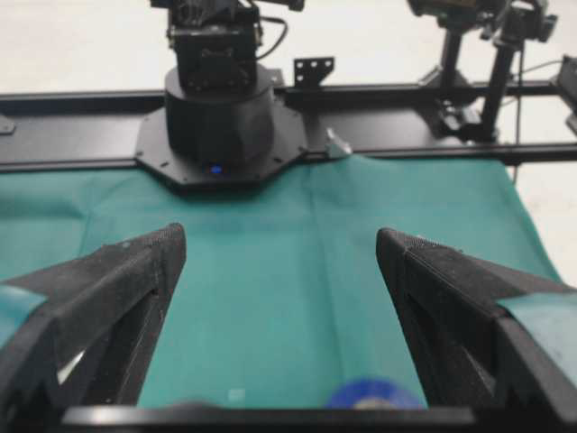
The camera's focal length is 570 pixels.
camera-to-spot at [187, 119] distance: 63 cm
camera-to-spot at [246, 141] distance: 65 cm
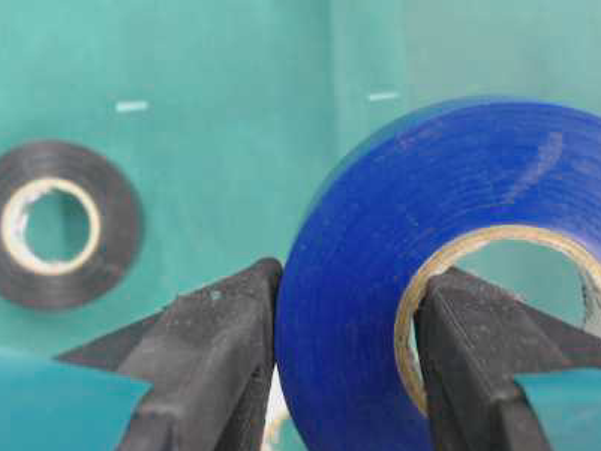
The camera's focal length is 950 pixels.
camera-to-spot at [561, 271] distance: 42 cm
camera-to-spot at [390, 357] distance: 15 cm
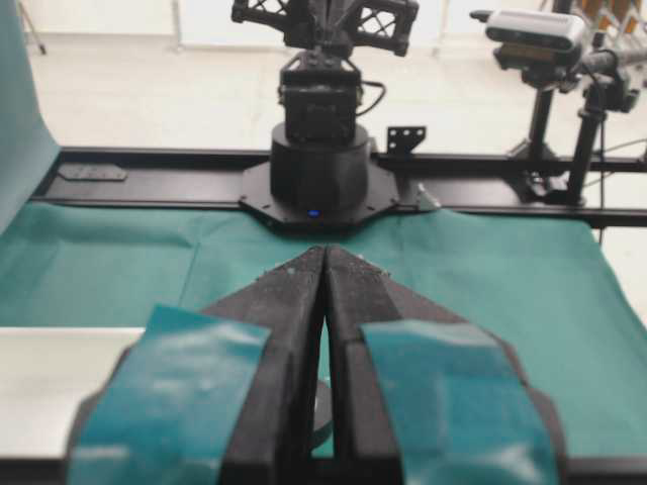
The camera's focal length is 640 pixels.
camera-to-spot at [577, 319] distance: 65 cm
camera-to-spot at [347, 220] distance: 77 cm
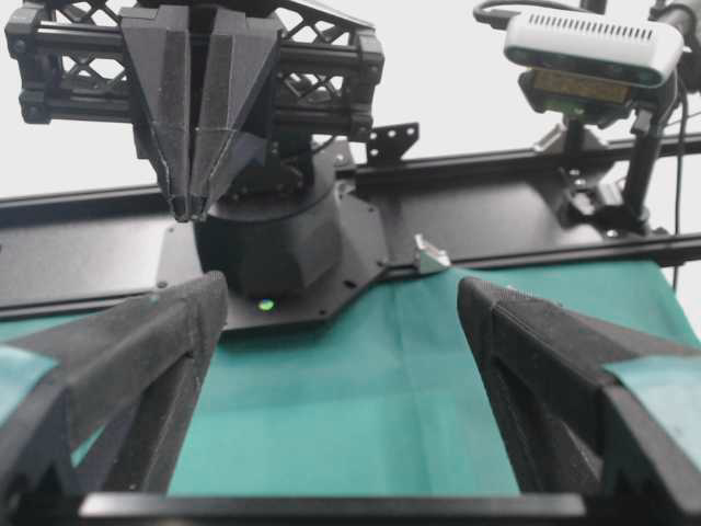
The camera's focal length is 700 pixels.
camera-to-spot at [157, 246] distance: 68 cm
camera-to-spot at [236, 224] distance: 55 cm
